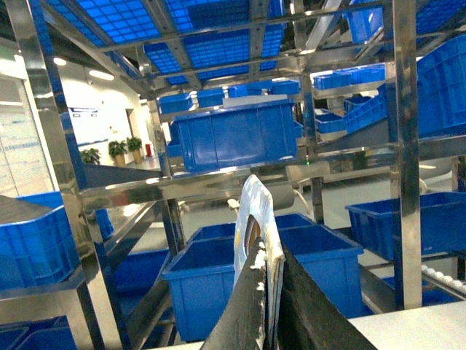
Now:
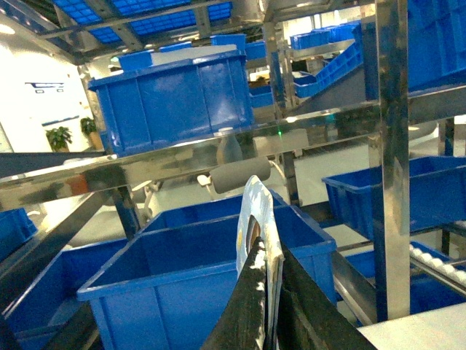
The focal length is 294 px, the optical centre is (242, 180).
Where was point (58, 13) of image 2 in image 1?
[148, 64]
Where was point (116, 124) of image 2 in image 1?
[192, 149]
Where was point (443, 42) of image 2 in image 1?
[444, 105]
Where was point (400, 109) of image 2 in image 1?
[413, 149]
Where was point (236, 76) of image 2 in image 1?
[286, 118]
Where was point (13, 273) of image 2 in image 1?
[108, 258]
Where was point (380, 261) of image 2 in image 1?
[398, 262]
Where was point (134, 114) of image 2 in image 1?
[206, 142]
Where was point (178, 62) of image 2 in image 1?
[243, 106]
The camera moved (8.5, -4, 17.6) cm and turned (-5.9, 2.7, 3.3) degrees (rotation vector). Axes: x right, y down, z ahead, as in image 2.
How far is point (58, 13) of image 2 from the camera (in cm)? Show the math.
In image 1: (148, 64)
Lens distortion: small
Without the rotation = (148, 64) rotated by (5.9, -2.7, -3.3) degrees = (120, 32)
Shift in x = 120 − 58 = 62 px
Pixels from centre = 120 − 242 = -122 px
Depth = (focal length × move right − pixels from centre × move ahead) / shift = (294 × 8.5 − (-122) × 17.6) / 62 = (2499 − (-2147.2)) / 62 = 4646.2 / 62 = 74.9 cm
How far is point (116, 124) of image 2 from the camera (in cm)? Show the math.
In image 1: (192, 149)
Lens distortion: small
Without the rotation = (192, 149) rotated by (5.9, -2.7, -3.3) degrees = (174, 121)
Shift in x = 174 − 116 = 58 px
Pixels from centre = 174 − 242 = -68 px
Depth = (focal length × move right − pixels from centre × move ahead) / shift = (294 × 8.5 − (-68) × 17.6) / 58 = (2499 − (-1196.8)) / 58 = 3695.8 / 58 = 63.7 cm
